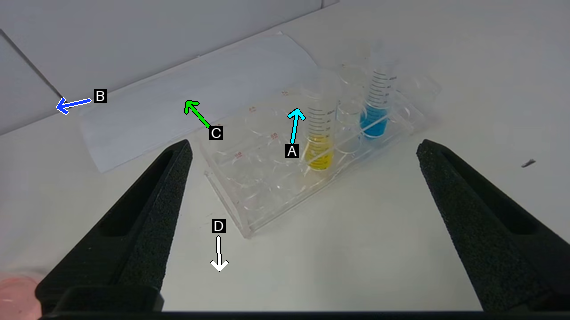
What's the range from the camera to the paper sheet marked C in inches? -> 14.3 inches
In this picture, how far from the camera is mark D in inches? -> 10.5 inches
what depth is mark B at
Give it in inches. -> 13.8 inches
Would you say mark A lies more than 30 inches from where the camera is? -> No
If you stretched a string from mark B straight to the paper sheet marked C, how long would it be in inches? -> 6.2 inches
